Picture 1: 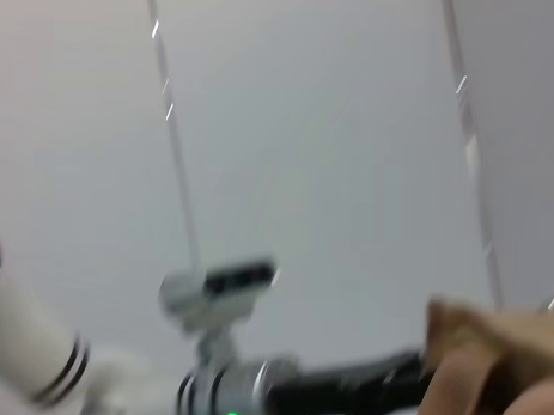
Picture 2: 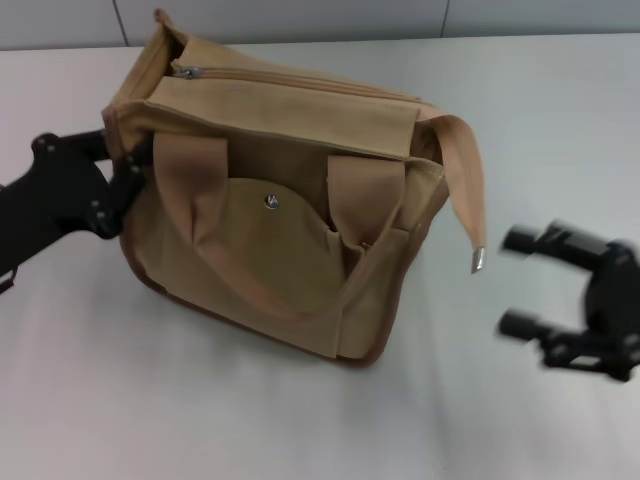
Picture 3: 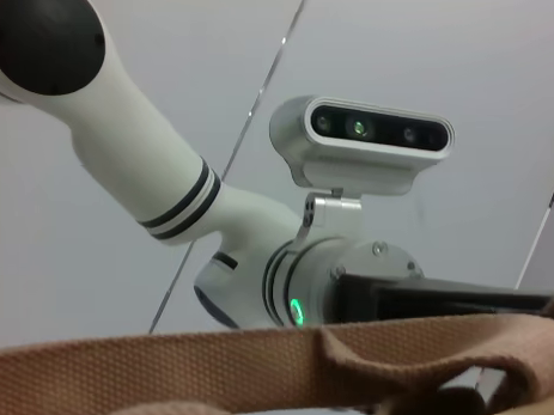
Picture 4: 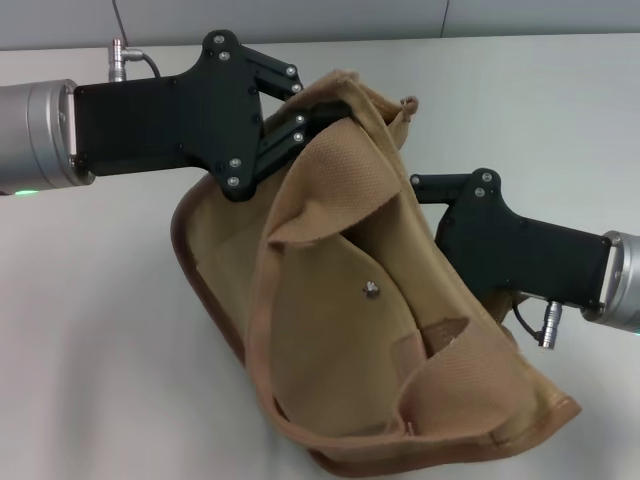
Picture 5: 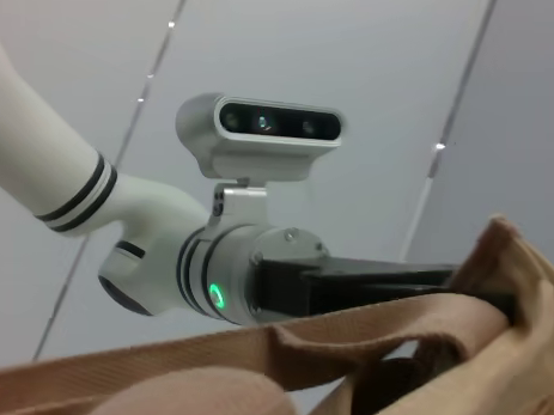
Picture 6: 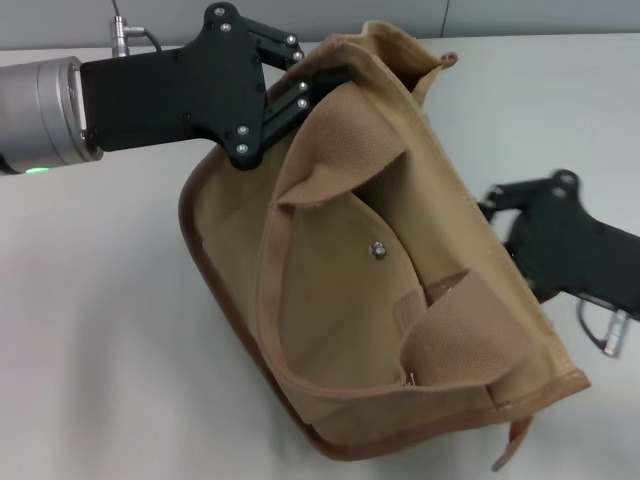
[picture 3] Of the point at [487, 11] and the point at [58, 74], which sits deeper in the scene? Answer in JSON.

{"answer": "point at [487, 11]"}

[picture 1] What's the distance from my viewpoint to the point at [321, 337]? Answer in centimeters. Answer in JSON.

{"answer_cm": 97.0}

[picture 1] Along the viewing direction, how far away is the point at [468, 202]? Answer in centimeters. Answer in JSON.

{"answer_cm": 104.0}

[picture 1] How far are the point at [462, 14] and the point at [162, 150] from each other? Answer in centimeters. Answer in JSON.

{"answer_cm": 45.1}

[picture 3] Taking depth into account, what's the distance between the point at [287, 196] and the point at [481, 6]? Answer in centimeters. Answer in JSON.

{"answer_cm": 34.7}

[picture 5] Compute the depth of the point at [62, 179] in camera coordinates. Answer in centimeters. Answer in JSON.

{"answer_cm": 43.8}

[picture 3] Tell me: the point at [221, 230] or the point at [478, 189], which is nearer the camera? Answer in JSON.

{"answer": "point at [221, 230]"}

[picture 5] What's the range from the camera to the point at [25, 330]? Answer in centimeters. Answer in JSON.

{"answer_cm": 82.9}

